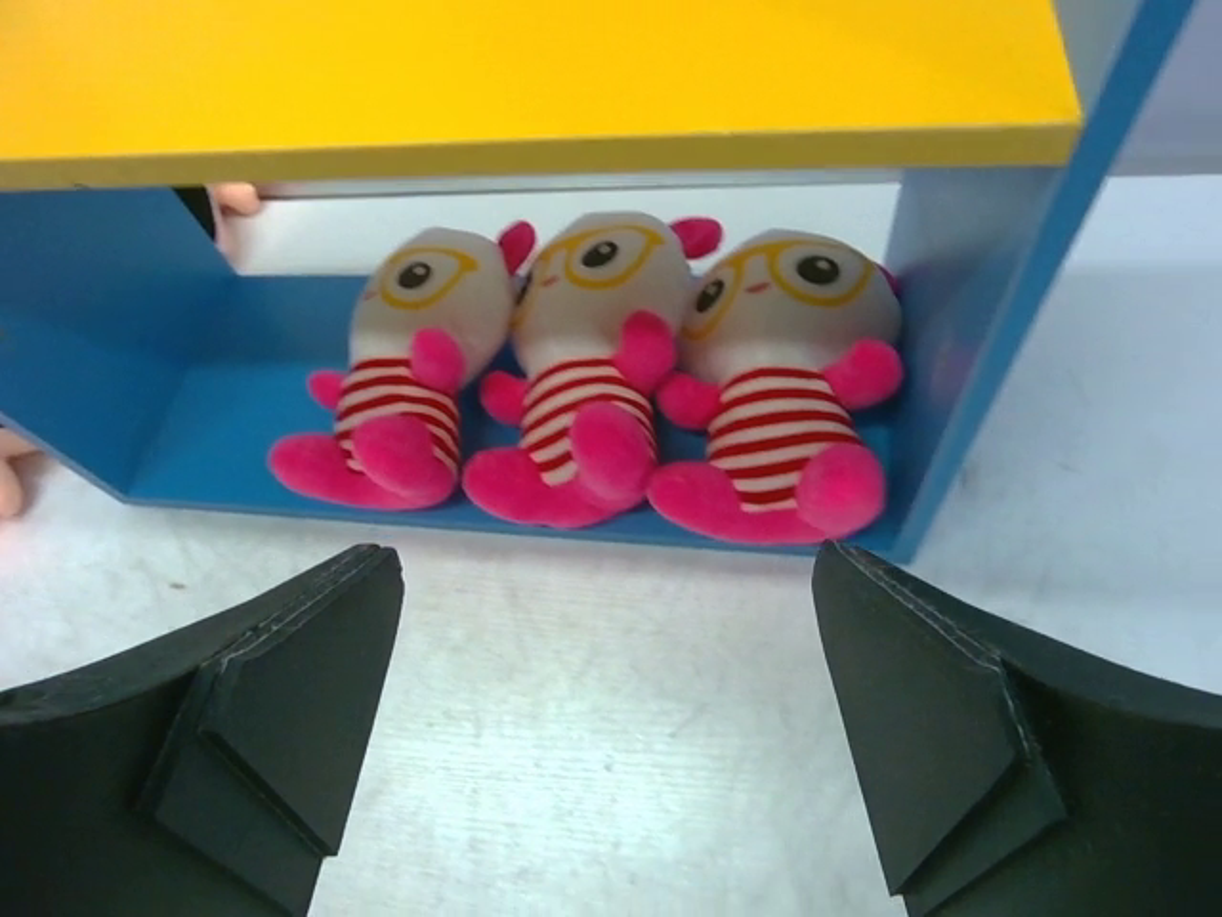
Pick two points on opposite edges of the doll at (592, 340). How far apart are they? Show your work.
Actual size ≈ 18.2 cm
Edges: (540, 523), (629, 213)
Size in the image = √((629 - 540)² + (523 - 213)²) = 323 px
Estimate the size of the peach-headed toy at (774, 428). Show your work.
Actual size ≈ 17.0 cm
Edges: (758, 543), (802, 234)
Size in the image = √((802 - 758)² + (543 - 234)²) = 312 px
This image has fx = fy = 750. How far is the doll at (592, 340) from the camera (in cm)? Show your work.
Depth = focal length × actual size / size in the image = 750 × 18.2 / 323 = 42.3 cm
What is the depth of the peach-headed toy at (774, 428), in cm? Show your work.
Depth = focal length × actual size / size in the image = 750 × 17.0 / 312 = 40.9 cm
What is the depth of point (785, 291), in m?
0.393
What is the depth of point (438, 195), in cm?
62.6
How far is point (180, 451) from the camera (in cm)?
50.7
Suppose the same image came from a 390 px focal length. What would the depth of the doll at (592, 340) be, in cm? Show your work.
Depth = focal length × actual size / size in the image = 390 × 18.2 / 323 = 22.0 cm
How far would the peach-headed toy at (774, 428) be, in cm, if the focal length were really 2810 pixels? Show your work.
Depth = focal length × actual size / size in the image = 2810 × 17.0 / 312 = 153.1 cm
